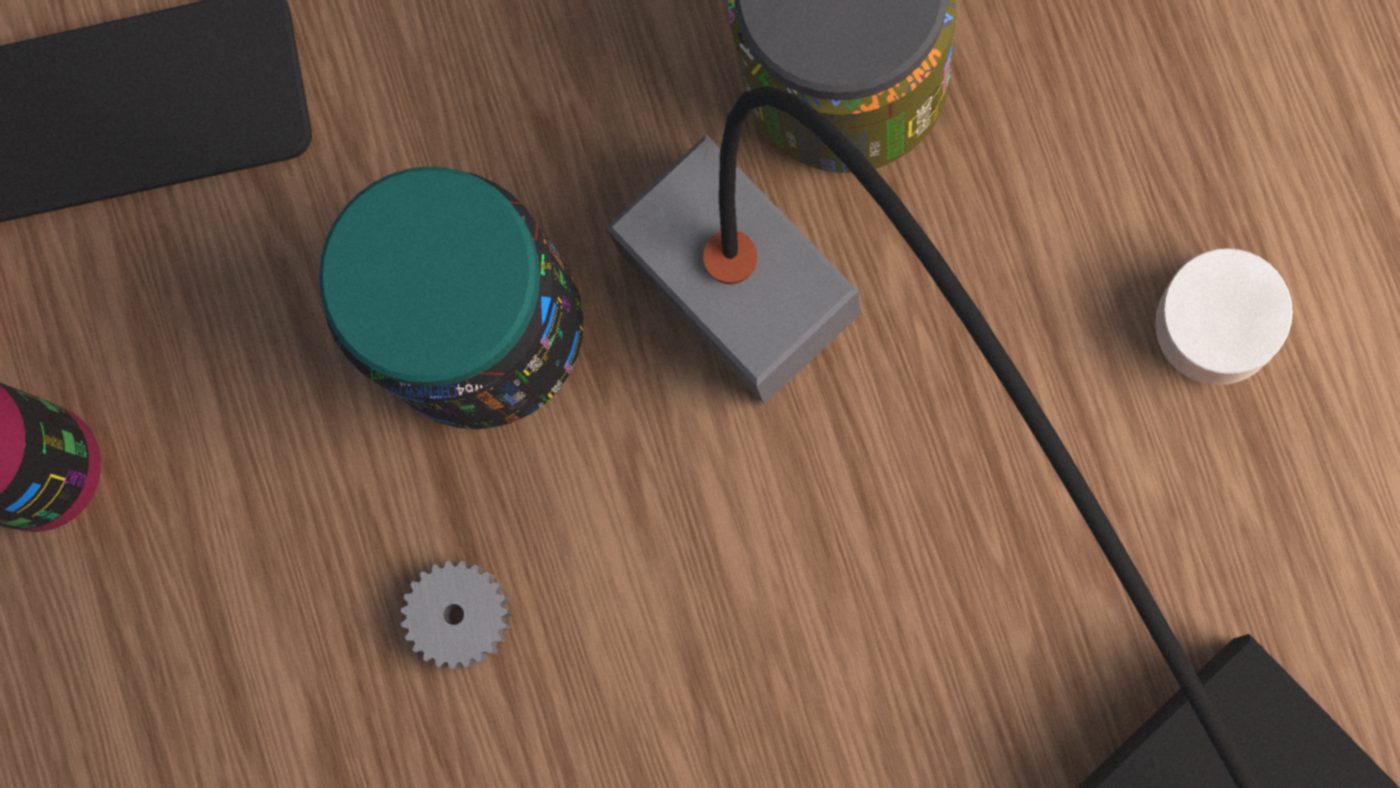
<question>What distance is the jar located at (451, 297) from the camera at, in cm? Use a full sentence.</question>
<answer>The range from the camera to the jar located at (451, 297) is 86.2 cm.</answer>
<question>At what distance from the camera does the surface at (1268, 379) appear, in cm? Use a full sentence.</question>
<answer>The estimated depth of the surface at (1268, 379) from the camera is 95.0 cm.</answer>
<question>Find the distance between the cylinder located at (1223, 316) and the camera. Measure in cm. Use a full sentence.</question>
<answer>The range from the camera to the cylinder located at (1223, 316) is 92.4 cm.</answer>
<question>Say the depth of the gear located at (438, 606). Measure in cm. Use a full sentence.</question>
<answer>The gear located at (438, 606) sits 95.1 cm from the camera.</answer>
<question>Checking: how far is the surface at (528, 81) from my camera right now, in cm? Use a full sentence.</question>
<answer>The camera sees the surface at (528, 81) at a depth of 99.2 cm.</answer>
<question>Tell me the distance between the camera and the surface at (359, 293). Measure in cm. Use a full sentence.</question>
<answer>As far as I can tell, the surface at (359, 293) is 86.5 cm from the camera.</answer>
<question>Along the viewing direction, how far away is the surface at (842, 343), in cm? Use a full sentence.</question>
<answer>The surface at (842, 343) appears at a camera distance of 96.6 cm.</answer>
